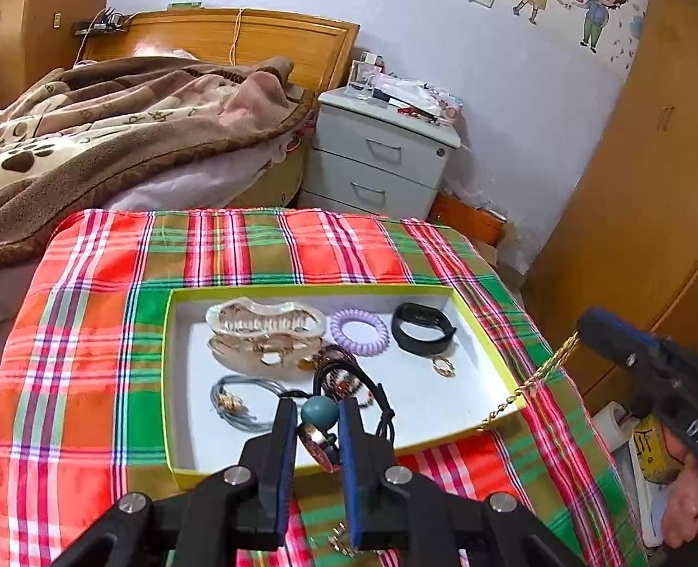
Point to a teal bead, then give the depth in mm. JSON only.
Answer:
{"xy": [321, 411], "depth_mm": 112}

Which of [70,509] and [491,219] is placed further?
[491,219]

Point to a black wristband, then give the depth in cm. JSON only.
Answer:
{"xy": [424, 328], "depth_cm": 34.0}

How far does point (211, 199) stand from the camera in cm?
58.5

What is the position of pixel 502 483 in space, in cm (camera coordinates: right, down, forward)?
(13.3, 16.0, 23.0)

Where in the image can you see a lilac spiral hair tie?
(359, 331)

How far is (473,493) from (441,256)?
0.31 m

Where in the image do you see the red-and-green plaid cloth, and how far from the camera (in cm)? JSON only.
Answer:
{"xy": [57, 383], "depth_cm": 18.0}

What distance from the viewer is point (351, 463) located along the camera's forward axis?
7.8cm

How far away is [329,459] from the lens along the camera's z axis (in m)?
0.10

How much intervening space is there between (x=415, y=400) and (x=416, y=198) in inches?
31.26

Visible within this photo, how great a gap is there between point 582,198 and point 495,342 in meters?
1.19

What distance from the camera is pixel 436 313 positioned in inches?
13.29

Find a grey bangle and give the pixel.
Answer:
(236, 401)

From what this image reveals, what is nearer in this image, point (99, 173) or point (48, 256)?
point (48, 256)

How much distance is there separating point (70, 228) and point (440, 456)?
0.45m

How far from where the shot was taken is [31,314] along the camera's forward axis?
0.685 ft

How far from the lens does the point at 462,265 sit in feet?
1.50

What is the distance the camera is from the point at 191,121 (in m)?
0.58

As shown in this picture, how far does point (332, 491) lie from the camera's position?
0.20m

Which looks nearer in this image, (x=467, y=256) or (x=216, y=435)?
(x=216, y=435)

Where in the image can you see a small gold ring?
(444, 365)

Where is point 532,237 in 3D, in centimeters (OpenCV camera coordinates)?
(82.7, -22.2, 138.5)
